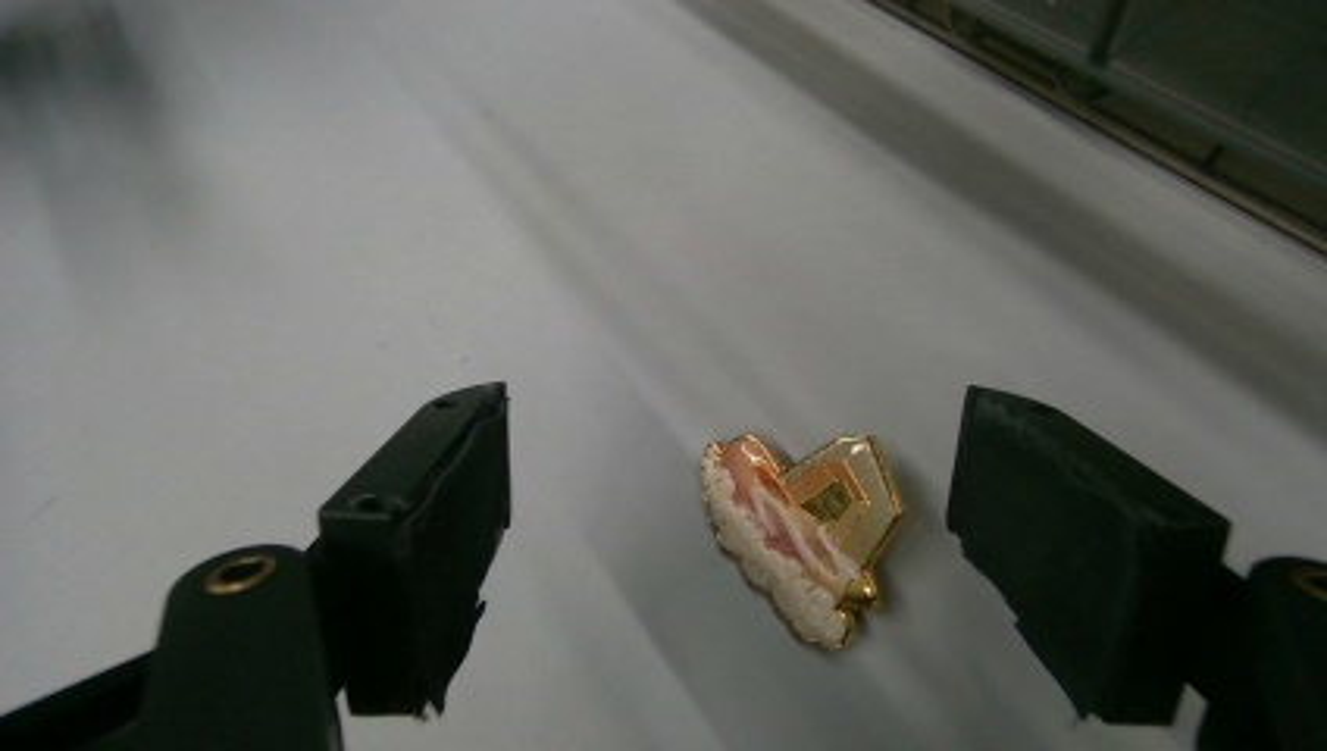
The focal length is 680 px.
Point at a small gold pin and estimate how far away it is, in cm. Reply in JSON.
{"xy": [802, 517], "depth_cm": 10.9}
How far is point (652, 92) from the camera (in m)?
0.170
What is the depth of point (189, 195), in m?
0.199
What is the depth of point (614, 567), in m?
0.122
